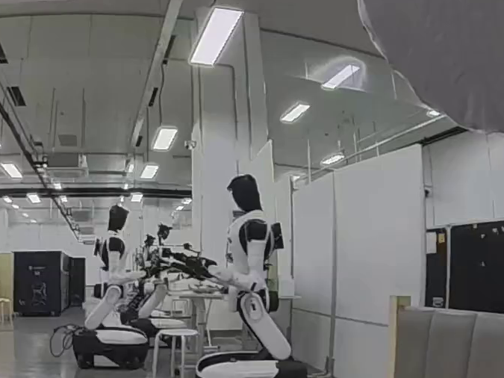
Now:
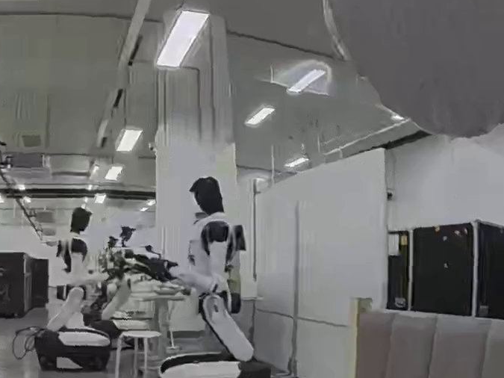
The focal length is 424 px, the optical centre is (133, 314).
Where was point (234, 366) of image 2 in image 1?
[272, 365]
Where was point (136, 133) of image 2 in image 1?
[171, 131]
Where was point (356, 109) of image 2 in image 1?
[391, 105]
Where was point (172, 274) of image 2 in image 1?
[209, 272]
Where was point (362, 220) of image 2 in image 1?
[400, 217]
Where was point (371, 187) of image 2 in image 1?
[408, 184]
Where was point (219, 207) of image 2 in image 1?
[256, 205]
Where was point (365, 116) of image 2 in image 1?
[401, 111]
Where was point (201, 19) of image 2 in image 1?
[234, 16]
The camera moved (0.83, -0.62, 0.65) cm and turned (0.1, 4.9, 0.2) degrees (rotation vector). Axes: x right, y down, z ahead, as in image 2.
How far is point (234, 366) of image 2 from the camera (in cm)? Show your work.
Match in image 1: (272, 365)
Lens distortion: too large to triangulate
Estimated depth ≈ 259.3 cm
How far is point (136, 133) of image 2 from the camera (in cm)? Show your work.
Match in image 1: (171, 131)
Lens distortion: too large to triangulate
Estimated depth ≈ 685.1 cm
